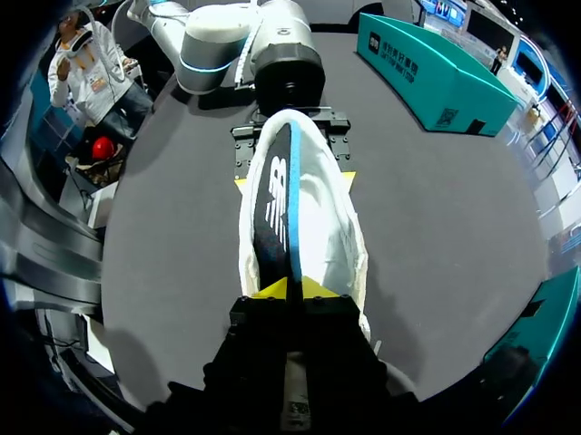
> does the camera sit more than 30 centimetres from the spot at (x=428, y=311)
No
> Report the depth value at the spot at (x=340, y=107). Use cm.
29.6 centimetres
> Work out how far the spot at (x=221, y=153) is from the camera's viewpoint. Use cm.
27.1 centimetres
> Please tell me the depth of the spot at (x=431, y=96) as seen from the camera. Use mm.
218 millimetres
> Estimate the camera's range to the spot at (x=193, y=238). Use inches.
8.6 inches
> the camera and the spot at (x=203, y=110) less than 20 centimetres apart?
No
